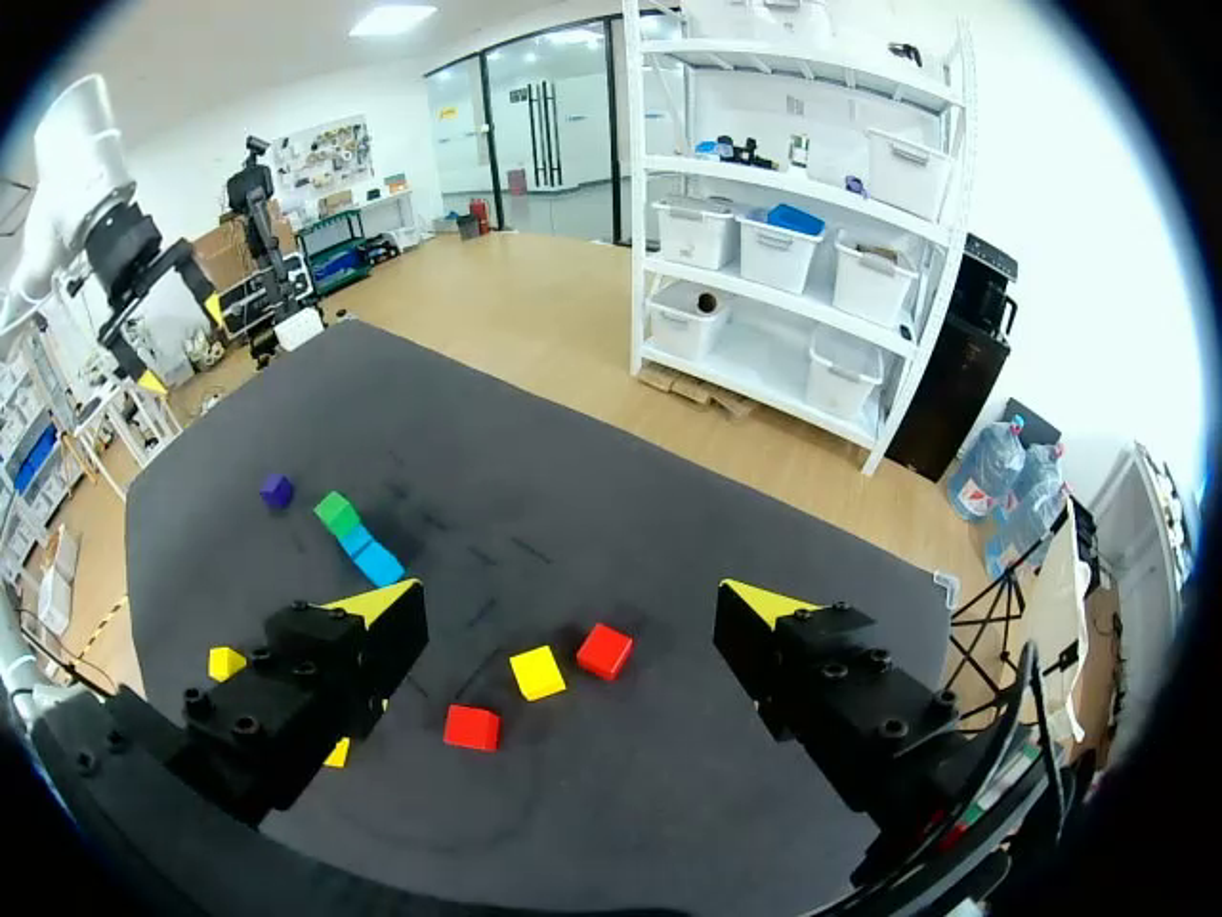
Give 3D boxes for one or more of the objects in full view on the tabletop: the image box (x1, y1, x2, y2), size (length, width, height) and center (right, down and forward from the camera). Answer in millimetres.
- green cube: [313, 491, 361, 539], [35, 32, 57], [-256, 70, 331] mm

